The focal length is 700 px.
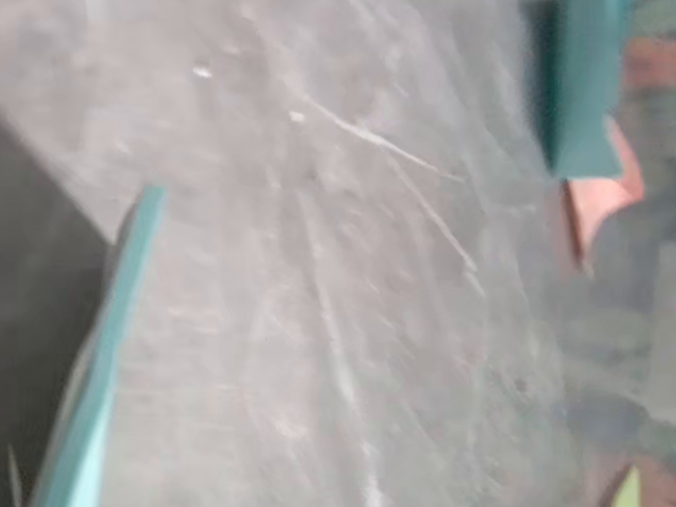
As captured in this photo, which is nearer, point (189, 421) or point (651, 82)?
point (189, 421)

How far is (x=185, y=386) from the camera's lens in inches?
6.02

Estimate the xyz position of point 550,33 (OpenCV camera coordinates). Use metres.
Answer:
(0.087, -0.094, 0.382)

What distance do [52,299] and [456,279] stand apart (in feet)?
0.621

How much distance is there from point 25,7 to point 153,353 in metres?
0.070

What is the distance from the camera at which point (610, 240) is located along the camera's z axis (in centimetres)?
48.1

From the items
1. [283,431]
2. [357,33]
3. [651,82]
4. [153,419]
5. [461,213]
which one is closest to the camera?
[153,419]

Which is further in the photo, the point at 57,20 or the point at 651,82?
the point at 651,82

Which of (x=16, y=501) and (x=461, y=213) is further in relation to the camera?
(x=461, y=213)

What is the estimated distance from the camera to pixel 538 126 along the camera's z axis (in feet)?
1.209

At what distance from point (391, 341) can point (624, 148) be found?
0.305 metres

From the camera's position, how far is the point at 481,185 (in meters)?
0.306

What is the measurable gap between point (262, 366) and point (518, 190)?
7.60 inches

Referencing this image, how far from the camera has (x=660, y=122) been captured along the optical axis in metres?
0.597

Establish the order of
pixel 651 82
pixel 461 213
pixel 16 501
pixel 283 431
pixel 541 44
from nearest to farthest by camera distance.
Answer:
pixel 16 501
pixel 283 431
pixel 461 213
pixel 541 44
pixel 651 82

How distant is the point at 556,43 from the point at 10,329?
32.4 cm

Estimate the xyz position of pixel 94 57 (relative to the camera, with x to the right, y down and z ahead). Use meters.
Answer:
(-0.045, -0.035, 0.128)

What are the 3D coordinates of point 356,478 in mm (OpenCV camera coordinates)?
(3, 62, 223)

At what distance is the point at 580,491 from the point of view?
436mm

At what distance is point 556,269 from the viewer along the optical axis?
39.3 centimetres

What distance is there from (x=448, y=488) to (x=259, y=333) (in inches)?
5.19

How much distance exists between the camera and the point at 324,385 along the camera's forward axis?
20.6 centimetres

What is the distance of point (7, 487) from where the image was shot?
11.0 centimetres
